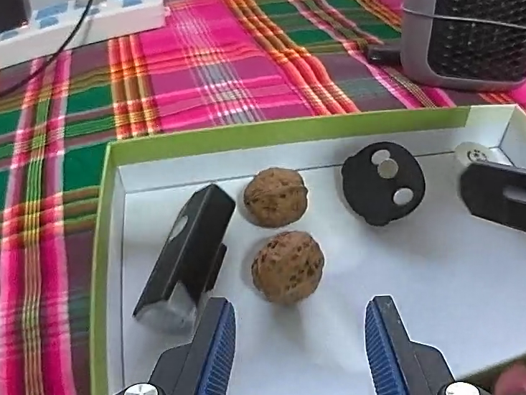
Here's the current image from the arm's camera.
<question>Tell me how far into the scene the white tray sits, measured from the camera.</question>
<answer>approximately 19.7 cm</answer>
<question>Tell me how far into the scene the black clip light sits, measured from the camera.</question>
<answer>approximately 16.5 cm</answer>
<question>Tell me how far into the scene the plaid-covered bench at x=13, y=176 sits, measured from the camera.</question>
<answer>approximately 23.1 cm</answer>
<question>Tell me how far into the scene the grey heater sits, measured from the camera.</question>
<answer>approximately 26.7 cm</answer>
<question>Wider than 5 cm? I mean the black clip light.</question>
<answer>no</answer>
<question>Between the black clip light at x=185, y=262 and the plaid-covered bench, how far is it?</question>
<answer>approximately 15.2 cm</answer>
